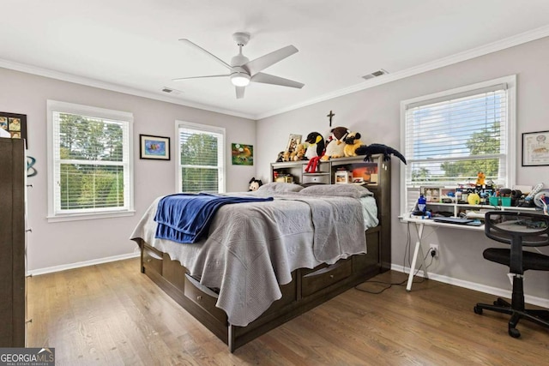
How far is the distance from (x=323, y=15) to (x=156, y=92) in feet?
9.72

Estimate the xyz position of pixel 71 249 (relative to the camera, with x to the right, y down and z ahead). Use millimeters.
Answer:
(-2708, 893, 3543)

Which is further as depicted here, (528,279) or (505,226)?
(528,279)

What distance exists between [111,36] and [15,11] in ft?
2.22

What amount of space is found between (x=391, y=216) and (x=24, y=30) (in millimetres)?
4399

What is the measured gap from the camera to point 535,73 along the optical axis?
250 centimetres

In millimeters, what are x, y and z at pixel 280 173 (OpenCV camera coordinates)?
(102, -173, 4871)

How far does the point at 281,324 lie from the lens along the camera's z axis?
7.07 ft

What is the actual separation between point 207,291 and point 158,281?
3.89 ft

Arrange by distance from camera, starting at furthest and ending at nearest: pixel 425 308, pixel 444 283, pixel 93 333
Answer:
1. pixel 444 283
2. pixel 425 308
3. pixel 93 333

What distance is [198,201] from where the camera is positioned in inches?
90.6

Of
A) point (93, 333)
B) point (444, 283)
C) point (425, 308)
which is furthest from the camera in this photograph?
point (444, 283)

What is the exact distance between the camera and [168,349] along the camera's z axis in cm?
183

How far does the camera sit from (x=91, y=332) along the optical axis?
6.69 ft

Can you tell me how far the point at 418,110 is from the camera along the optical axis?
3.28 m

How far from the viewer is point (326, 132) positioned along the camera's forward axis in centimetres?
429

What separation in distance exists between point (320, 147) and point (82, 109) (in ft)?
11.2

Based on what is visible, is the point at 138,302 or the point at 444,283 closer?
the point at 138,302

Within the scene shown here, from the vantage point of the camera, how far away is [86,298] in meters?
2.61

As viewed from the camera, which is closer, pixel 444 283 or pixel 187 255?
pixel 187 255

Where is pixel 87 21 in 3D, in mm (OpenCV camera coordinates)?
(-1648, -1418, 2334)

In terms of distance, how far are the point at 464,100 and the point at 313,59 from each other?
68.1 inches

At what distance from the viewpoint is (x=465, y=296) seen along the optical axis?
2.68m
